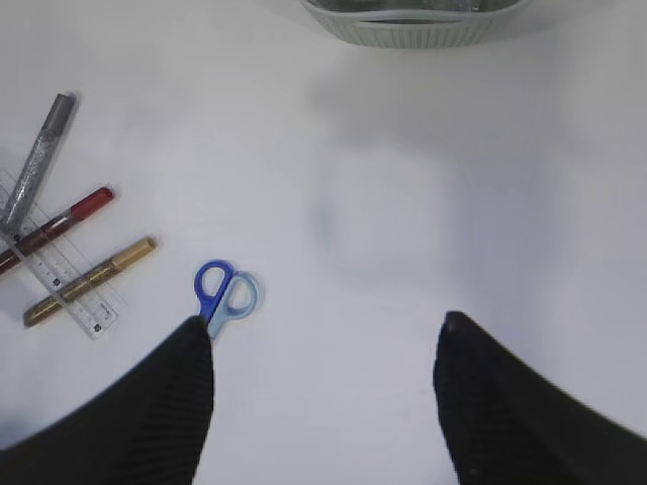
Prompt: Which side edge of the image is the red glitter glue pen seen at column 36, row 239 not nearer to than the blue scissors, left or right?
Response: Right

Prompt: If the blue scissors and the silver glitter glue pen seen at column 21, row 199 traded places, would the blue scissors then be on the left or right of the silver glitter glue pen seen at column 21, row 199 in the photo?
Response: Left

Prompt: If the gold glitter glue pen seen at column 131, row 255 were in the middle of the frame, which direction, left or right, would the camera turn to put the silver glitter glue pen seen at column 21, row 199 there instead?
Response: Left

